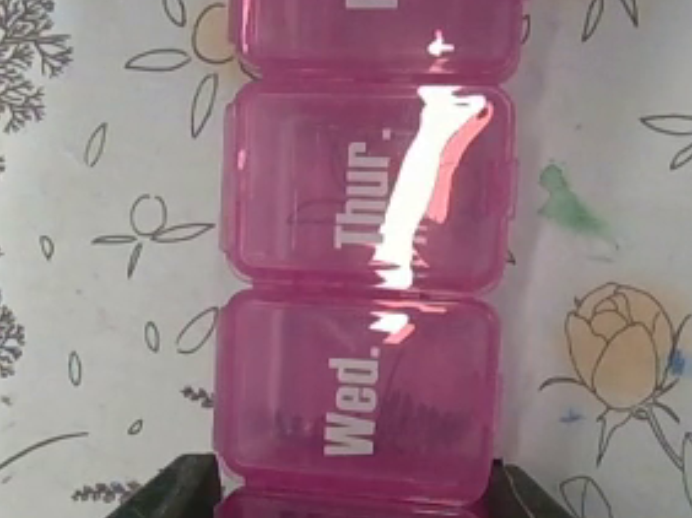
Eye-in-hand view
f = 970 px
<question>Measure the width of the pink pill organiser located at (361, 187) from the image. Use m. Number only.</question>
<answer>0.027</answer>
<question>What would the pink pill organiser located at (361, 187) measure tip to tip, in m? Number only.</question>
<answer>0.039</answer>
